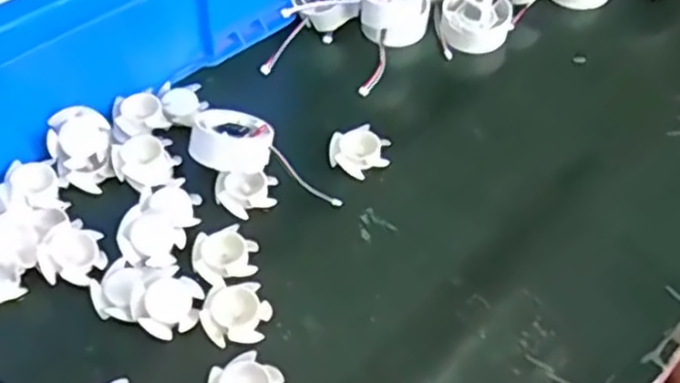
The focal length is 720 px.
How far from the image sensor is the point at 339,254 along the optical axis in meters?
0.460

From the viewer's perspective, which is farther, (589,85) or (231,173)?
(589,85)

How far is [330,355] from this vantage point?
0.414m

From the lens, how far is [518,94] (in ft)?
1.833

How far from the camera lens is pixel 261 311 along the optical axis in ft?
1.365

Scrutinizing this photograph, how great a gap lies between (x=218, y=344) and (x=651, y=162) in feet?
1.048

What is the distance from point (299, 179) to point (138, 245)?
0.376 feet

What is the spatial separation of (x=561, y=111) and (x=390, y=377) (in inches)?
9.89

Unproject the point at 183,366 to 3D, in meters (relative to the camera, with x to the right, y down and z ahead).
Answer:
(-0.089, 0.099, 0.400)

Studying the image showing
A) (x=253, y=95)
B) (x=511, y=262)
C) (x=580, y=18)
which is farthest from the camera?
(x=580, y=18)

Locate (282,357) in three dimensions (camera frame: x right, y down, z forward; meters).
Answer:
(-0.034, 0.096, 0.410)

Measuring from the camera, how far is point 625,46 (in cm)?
59.9

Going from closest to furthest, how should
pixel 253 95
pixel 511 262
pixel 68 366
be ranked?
pixel 68 366 → pixel 511 262 → pixel 253 95

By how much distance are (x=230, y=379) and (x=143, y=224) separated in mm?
118

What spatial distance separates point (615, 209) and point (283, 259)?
22.5cm

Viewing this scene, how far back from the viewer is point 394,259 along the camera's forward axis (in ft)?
1.488

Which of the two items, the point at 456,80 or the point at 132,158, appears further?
the point at 456,80

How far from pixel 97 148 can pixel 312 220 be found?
156 mm

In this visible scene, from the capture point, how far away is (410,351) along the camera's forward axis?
1.357ft

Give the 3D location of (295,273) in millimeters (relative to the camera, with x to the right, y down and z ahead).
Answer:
(-28, 51, 450)

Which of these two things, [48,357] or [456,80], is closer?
[48,357]

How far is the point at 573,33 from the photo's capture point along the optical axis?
607 millimetres

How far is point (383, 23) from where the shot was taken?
55.4cm
